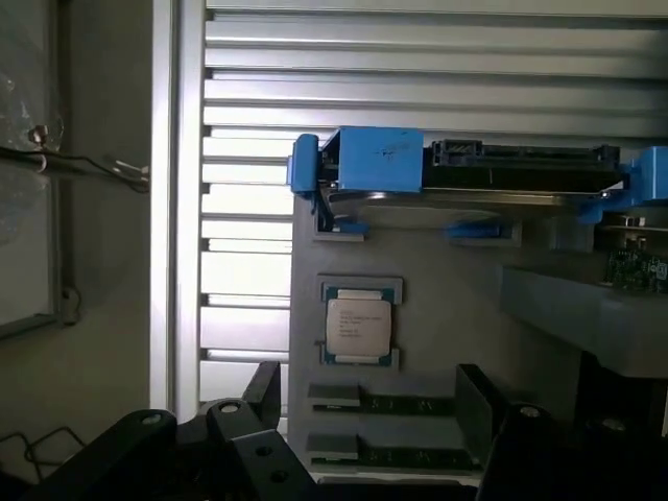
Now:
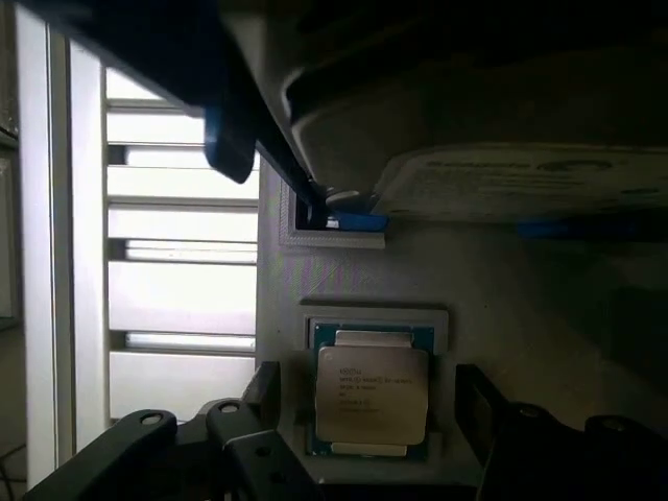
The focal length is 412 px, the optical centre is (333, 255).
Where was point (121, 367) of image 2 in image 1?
[207, 316]
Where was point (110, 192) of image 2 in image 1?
[203, 211]
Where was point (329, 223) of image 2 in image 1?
[334, 229]
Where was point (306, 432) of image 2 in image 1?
[320, 350]
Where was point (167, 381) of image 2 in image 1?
[236, 324]
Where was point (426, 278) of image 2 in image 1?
[390, 260]
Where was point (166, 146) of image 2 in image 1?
[237, 183]
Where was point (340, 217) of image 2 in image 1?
[340, 225]
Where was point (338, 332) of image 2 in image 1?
[339, 291]
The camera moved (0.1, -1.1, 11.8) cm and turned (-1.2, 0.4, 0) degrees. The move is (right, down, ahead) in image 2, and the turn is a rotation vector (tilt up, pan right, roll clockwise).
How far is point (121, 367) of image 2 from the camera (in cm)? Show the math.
In image 1: (207, 316)
Lens distortion: small
With the camera's turn undone = (207, 316) rotated by (1.2, -0.4, 0) degrees = (204, 307)
Shift in x = 204 - 121 = 83 px
Pixels from centre = 204 - 333 = -129 px
Depth = (focal length · move right - pixels from centre · move ahead) / shift = (412 · 0.1 - (-129) · 11.8) / 83 = (41.2 - (-1522.2)) / 83 = 1563.4 / 83 = 18.8 cm
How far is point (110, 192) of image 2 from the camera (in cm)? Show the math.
In image 1: (203, 211)
Lens distortion: small
With the camera's turn undone = (203, 211) rotated by (1.2, -0.4, 0) degrees = (200, 202)
Shift in x = 200 - 110 = 90 px
Pixels from centre = 200 - 333 = -133 px
Depth = (focal length · move right - pixels from centre · move ahead) / shift = (412 · 0.1 - (-133) · 11.8) / 90 = (41.2 - (-1569.4)) / 90 = 1610.6 / 90 = 17.9 cm
